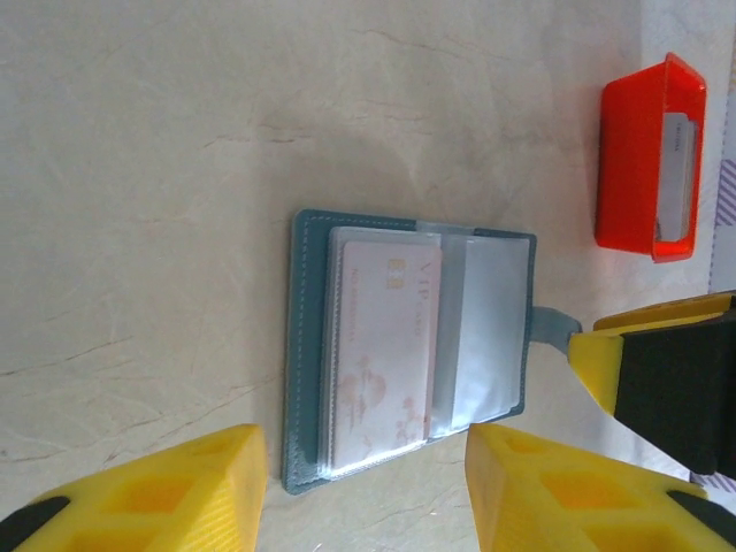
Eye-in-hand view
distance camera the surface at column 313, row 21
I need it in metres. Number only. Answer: 0.158
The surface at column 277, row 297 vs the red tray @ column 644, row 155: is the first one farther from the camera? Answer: no
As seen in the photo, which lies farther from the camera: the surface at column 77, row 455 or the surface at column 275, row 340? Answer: surface at column 275, row 340
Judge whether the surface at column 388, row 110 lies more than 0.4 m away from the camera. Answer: no
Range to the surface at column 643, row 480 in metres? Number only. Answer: 0.066
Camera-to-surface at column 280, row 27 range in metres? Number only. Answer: 0.150
